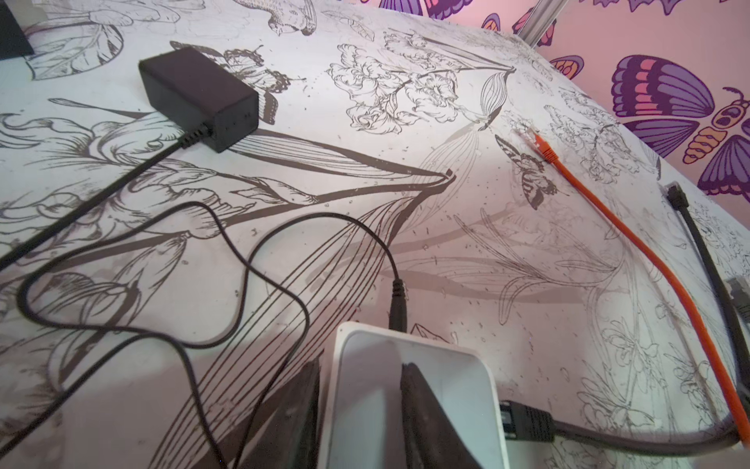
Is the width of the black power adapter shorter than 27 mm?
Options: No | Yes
No
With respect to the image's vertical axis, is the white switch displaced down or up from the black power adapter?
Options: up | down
down
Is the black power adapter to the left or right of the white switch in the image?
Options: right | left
left
